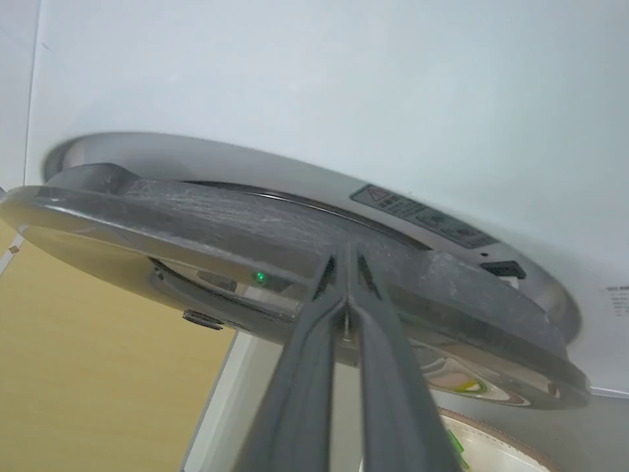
Question: What depth does the camera see the spot at <446, 59> at? Tell me briefly.
Answer: That's 8.3 cm.

Question: How big is the depth gap between the spot at <503, 452> and the spot at <476, 77>? Tell me briefly.
Answer: 36.5 cm.

Question: Give the depth of the spot at <232, 363> relative to the camera. Tell me briefly.
Answer: It's roughly 119.9 cm from the lens.

Question: Please tell me the depth of the spot at <525, 428> as seen from the camera. Tell me briefly.
Answer: About 50.2 cm.

Question: Would the spot at <500, 135> be more than 20 cm from the camera in this shot?
Answer: No.

Question: For this image, determine the depth of the spot at <493, 117>. Tell me briefly.
Answer: 9.1 cm or so.

Question: Between the spot at <500, 135> and the spot at <446, 59>, what's the distance? Tell me briefly.
Answer: I get 3.1 cm.

